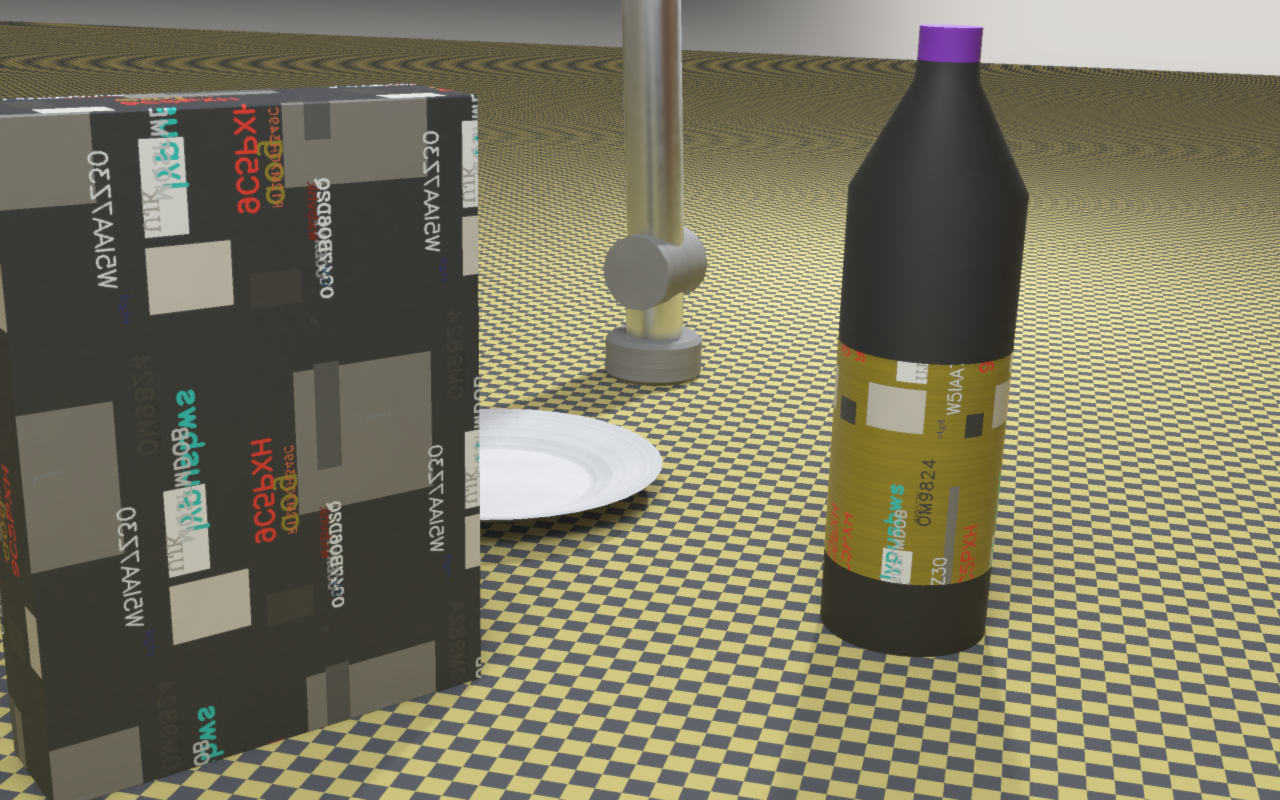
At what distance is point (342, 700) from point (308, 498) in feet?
0.334

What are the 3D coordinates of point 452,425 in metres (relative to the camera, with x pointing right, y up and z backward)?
(-0.086, -0.012, -0.683)

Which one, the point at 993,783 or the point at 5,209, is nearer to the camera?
the point at 5,209

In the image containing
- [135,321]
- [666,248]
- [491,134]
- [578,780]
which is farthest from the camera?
[491,134]

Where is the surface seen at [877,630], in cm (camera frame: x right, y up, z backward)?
(12.1, -11.8, -76.6)

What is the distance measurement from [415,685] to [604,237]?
46.61 inches

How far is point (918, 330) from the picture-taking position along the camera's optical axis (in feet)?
2.352

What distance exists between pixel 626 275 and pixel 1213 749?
2.125 ft

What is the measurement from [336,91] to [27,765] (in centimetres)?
31.6

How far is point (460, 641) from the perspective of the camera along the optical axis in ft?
2.352

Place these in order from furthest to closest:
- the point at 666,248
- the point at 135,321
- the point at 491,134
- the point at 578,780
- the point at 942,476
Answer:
the point at 491,134, the point at 666,248, the point at 942,476, the point at 578,780, the point at 135,321

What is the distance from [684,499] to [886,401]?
26.7 centimetres

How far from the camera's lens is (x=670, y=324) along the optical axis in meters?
1.227

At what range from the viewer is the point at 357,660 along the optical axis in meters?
0.683

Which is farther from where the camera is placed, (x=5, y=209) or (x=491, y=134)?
(x=491, y=134)

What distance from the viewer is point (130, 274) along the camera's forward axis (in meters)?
0.575

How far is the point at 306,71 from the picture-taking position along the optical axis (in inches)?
157.70

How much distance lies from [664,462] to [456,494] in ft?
1.195

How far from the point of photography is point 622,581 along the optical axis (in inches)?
33.34

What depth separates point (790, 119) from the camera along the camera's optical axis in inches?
125.00

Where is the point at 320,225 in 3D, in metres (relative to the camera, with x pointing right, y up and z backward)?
(-0.132, 0.072, -0.619)

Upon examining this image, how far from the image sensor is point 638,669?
74.4 centimetres
